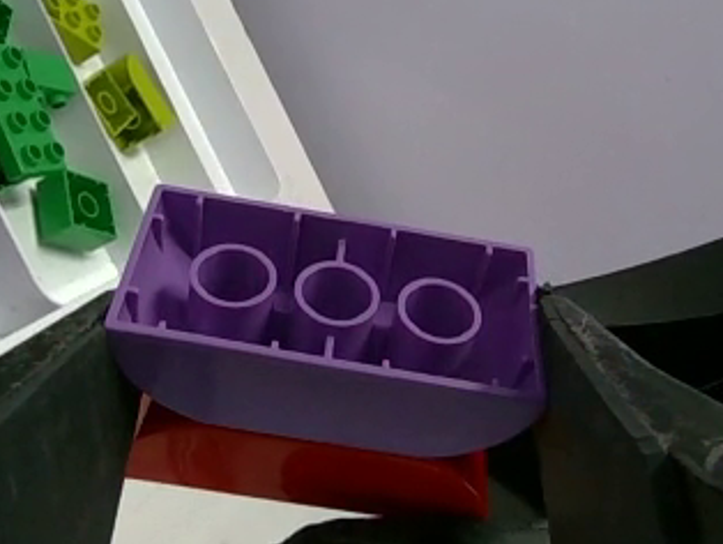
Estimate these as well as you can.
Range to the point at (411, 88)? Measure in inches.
The depth is 30.9 inches.
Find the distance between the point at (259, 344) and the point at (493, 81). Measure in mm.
Roughly 660 millimetres in a straight line.
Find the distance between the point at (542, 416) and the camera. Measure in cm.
That's 13.2 centimetres.
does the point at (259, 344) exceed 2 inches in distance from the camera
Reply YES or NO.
YES
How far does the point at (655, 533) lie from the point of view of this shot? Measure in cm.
About 8.2 centimetres from the camera.
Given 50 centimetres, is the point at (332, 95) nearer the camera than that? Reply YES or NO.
NO
